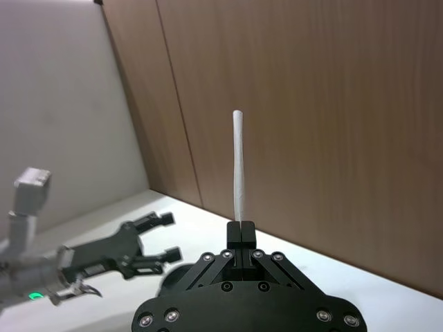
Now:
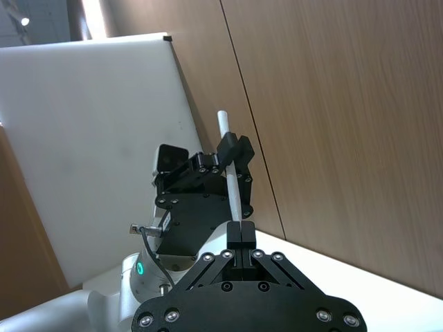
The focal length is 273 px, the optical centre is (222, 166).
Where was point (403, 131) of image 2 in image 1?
[288, 111]
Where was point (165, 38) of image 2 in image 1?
[95, 1]
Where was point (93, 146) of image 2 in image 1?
[6, 108]
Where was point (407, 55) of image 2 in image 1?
[291, 47]
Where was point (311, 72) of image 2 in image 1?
[224, 54]
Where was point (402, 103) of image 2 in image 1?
[287, 88]
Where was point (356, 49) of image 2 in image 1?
[258, 37]
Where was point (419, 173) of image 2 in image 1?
[297, 147]
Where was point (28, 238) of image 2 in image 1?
out of view
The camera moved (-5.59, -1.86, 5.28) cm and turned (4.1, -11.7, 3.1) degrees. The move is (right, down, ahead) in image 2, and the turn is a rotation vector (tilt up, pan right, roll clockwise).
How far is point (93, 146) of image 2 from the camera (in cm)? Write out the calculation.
Same point in image 1: (6, 108)
Lens distortion: small
With the camera's turn undone = (6, 108) rotated by (-4.1, 11.7, -3.1) degrees = (85, 143)
Disparity in x = 85 − 93 = -8 px, too small to triangulate
Depth ≈ 83.8 cm
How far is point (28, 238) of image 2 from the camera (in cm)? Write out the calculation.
Same point in image 1: out of view, so can't triangulate
Depth ≈ 76.1 cm
